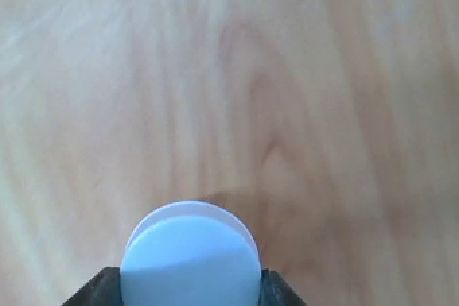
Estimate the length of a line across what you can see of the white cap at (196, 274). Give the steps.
Actual span ≈ 3.7 cm
Edges: (121, 274), (260, 274)
Span in the image = 260 − 121 = 139 px
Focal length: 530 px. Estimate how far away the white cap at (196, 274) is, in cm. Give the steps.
Distance = focal length × actual span / span in the image = 530 × 3.7 / 139 = 14.1 cm
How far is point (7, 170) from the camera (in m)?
0.17
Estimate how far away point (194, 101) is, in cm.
16.0
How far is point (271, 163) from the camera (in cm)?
16.2
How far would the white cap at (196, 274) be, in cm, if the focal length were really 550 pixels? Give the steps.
Distance = focal length × actual span / span in the image = 550 × 3.7 / 139 = 14.6 cm
